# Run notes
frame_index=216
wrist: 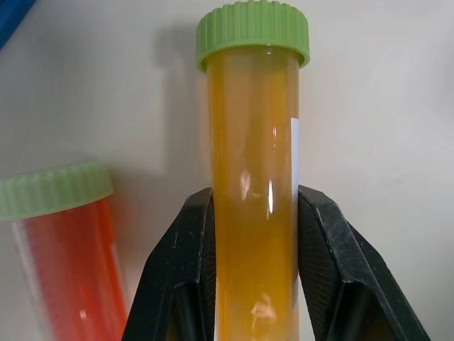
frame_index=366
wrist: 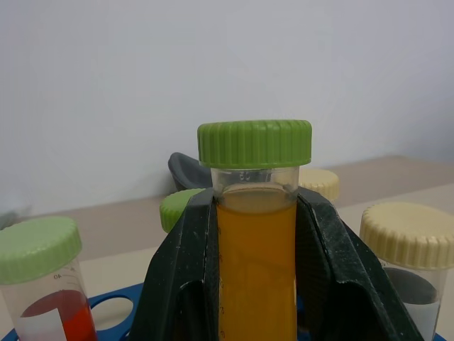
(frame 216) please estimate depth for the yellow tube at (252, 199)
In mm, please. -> 81 mm
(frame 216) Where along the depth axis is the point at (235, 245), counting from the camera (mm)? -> 84 mm
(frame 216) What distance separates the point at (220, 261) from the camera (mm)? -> 88 mm
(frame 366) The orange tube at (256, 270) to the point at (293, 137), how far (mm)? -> 38 mm
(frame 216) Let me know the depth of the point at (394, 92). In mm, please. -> 103 mm
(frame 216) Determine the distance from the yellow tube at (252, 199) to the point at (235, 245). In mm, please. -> 15 mm
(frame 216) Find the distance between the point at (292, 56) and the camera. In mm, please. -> 81 mm
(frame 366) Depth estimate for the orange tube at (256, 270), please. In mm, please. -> 79 mm
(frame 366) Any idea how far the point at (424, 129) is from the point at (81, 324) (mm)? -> 945 mm
